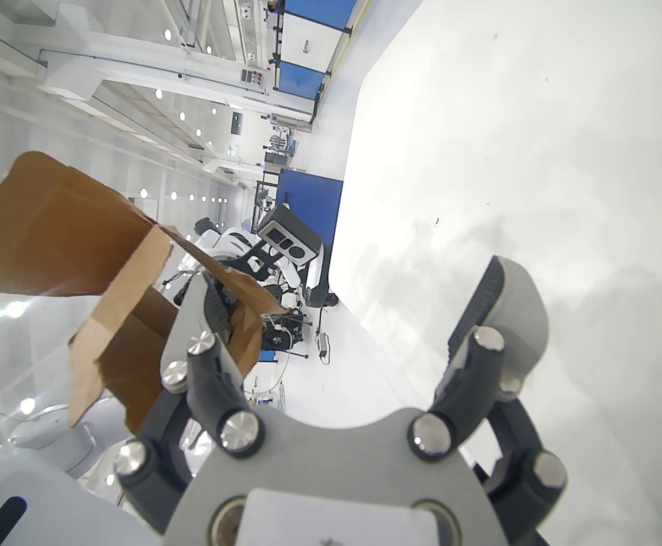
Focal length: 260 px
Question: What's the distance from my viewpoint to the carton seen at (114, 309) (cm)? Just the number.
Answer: 12.6

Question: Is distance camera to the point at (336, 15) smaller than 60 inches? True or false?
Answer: false

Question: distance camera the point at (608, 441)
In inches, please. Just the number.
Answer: 5.7

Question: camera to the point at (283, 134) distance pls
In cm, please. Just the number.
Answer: 590.3

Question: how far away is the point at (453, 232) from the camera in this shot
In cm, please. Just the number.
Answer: 29.4

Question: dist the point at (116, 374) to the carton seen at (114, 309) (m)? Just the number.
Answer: 0.049

